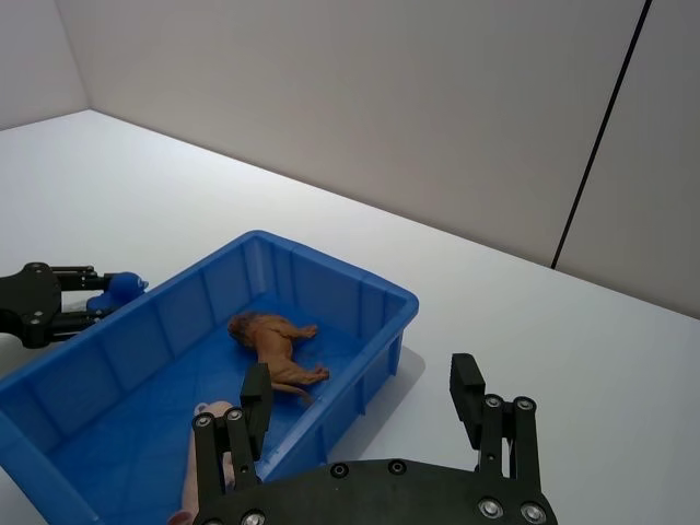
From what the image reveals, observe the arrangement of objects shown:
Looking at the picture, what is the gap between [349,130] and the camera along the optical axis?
0.562m

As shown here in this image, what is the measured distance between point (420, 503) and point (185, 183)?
0.618 meters

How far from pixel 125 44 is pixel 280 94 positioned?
355mm

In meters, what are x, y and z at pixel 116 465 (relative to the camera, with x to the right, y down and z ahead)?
(-0.157, 0.138, 0.290)

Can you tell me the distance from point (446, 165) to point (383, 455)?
1.102ft

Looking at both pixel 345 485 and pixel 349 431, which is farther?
pixel 349 431

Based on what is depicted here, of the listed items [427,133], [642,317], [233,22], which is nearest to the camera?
[642,317]

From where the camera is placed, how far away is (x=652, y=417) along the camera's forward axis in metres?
0.332

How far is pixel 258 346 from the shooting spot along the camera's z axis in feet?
1.146

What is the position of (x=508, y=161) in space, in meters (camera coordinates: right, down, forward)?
(0.172, -0.110, 0.462)

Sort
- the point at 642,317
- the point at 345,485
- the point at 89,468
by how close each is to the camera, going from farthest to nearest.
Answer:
the point at 642,317 → the point at 89,468 → the point at 345,485

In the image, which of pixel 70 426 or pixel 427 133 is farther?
pixel 427 133

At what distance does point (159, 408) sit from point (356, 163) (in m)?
0.386

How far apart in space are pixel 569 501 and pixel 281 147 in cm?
55.0

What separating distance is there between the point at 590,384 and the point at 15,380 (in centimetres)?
41.8

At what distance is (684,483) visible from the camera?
291 millimetres

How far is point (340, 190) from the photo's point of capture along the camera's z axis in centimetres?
61.8

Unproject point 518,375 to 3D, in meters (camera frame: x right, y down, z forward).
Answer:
(0.145, 0.095, 0.363)

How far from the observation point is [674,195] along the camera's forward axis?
1.267 ft

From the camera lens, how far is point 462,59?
439 millimetres

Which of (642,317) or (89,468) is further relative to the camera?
(642,317)

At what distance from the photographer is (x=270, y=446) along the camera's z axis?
12.06 inches

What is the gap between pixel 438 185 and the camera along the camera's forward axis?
1.727ft
